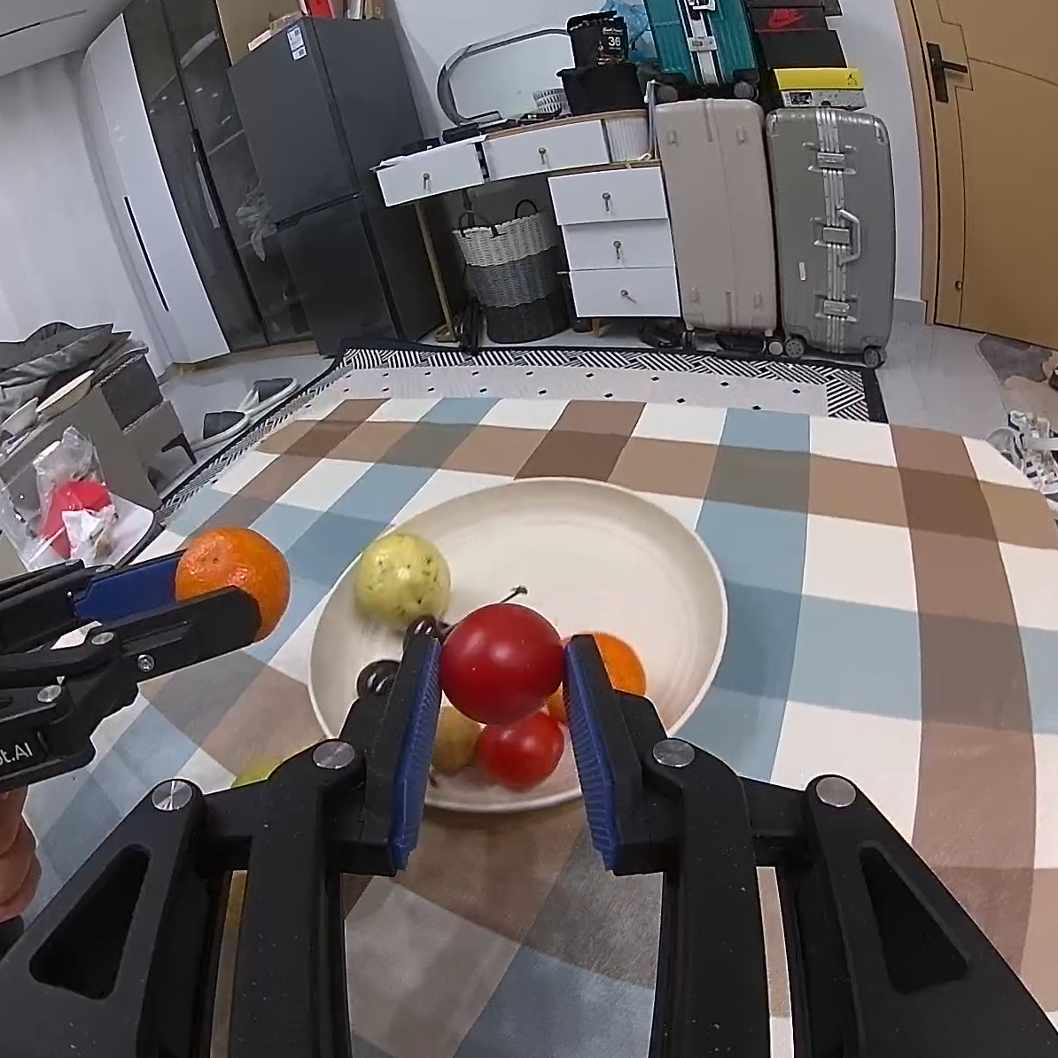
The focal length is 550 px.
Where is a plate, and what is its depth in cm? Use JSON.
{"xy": [599, 556], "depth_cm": 32.1}
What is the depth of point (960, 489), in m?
0.291
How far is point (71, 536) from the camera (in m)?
0.684
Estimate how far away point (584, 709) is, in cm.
9.6
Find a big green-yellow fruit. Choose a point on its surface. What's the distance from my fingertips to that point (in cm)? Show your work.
Where the fingertips would meet: at (504, 668), depth ≈ 12.9 cm
Big green-yellow fruit: at (402, 576), depth ≈ 28.2 cm
Forward = object depth − fingertip depth = 28.2 − 12.9 = 15.3 cm
Right of the fingertips ≈ -5.2 cm
Down from the fingertips ≈ -0.6 cm
Straight-line distance = √(forward² + right² + down²) = √(15.3² + (-5.2)² + (-0.6)²) = 16.2 cm
